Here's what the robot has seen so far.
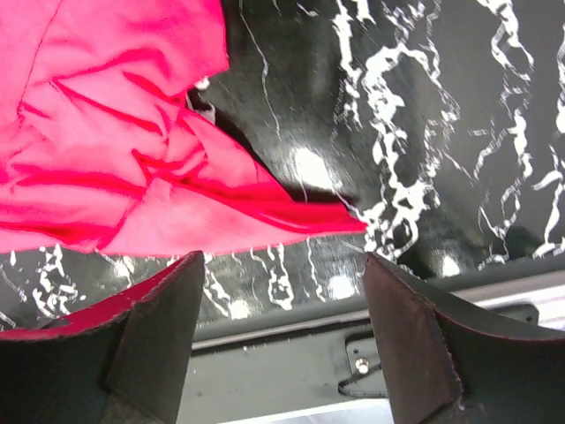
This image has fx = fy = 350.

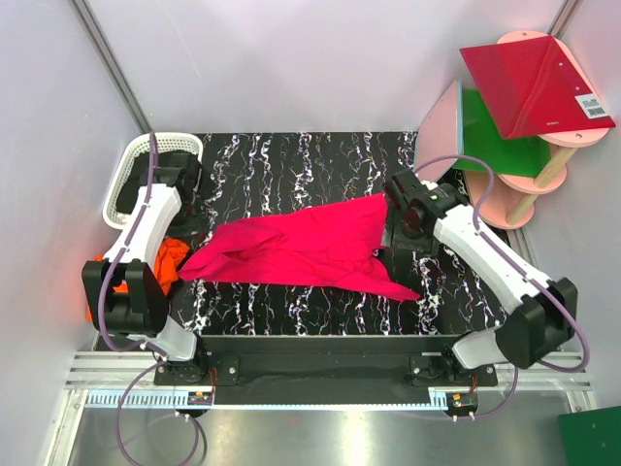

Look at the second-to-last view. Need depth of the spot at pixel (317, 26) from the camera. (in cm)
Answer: 24
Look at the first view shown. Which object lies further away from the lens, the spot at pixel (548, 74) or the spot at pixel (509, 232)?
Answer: spot at pixel (509, 232)
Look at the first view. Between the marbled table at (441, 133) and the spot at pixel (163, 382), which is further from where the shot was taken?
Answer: marbled table at (441, 133)
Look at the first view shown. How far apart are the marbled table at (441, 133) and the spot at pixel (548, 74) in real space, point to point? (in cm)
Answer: 8
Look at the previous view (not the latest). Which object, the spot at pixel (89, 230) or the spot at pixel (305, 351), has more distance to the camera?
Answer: spot at pixel (305, 351)
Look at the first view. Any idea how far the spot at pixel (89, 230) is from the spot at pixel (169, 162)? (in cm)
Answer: 9
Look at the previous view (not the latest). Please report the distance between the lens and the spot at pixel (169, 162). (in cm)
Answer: 27
